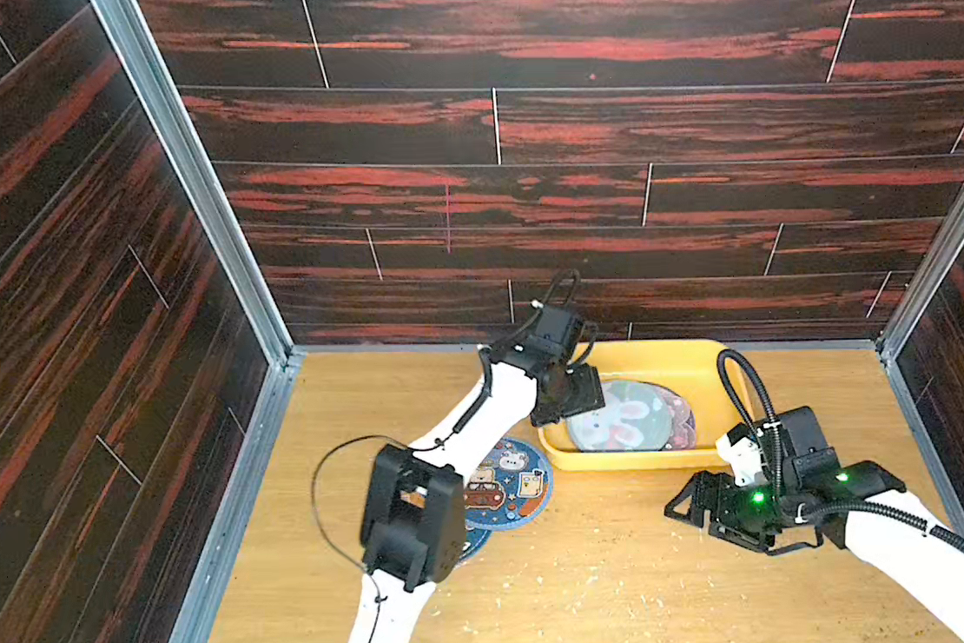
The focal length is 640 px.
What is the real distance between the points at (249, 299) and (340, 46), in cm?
48.9
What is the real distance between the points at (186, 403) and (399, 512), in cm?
51.4
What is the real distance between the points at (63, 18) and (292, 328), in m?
0.575
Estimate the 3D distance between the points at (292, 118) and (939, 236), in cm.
102.1
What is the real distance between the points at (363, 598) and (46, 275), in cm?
49.6
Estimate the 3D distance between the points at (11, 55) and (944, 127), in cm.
114.7
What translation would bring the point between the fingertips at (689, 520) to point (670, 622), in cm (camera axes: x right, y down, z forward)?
-1.7, 14.9, 4.4
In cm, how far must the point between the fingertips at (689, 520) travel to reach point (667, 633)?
16.7
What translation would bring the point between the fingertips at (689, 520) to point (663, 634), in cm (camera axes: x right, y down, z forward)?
-2.8, 16.2, 3.3
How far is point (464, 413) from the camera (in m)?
0.677
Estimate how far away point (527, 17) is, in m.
0.791
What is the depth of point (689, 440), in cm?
106.2
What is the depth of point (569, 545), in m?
0.966
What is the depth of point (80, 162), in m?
0.748
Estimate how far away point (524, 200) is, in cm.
98.4
